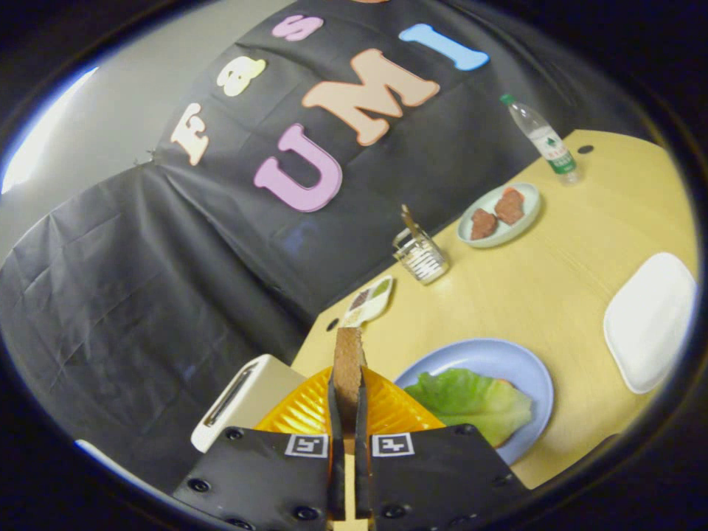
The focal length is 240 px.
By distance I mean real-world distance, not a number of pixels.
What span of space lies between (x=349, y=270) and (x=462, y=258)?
0.575m

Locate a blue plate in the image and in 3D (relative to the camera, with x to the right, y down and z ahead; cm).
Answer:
(499, 358), at (15.2, 10.8, 20.1)

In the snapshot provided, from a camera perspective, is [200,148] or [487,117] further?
[200,148]

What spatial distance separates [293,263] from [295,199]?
12.55 inches

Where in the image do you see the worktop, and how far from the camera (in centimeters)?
(536, 295), 25.2 centimeters

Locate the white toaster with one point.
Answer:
[241, 402]

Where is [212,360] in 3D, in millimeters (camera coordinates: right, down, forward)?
(-492, 373, 676)

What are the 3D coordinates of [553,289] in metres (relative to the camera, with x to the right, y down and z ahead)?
(0.258, 0.032, 0.232)

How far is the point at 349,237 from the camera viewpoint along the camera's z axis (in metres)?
0.927

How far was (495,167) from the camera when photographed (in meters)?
0.630

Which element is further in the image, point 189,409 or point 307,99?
point 307,99

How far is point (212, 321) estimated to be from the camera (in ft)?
2.507

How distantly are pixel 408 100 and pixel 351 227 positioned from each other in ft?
1.894

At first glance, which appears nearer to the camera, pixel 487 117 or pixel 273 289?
pixel 487 117

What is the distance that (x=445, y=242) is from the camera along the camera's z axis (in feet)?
1.889

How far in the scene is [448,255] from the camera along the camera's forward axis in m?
0.516

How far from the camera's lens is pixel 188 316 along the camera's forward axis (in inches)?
28.03

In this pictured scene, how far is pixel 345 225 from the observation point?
90.9cm

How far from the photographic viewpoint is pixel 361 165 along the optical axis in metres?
0.771

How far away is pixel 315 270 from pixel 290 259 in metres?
0.125
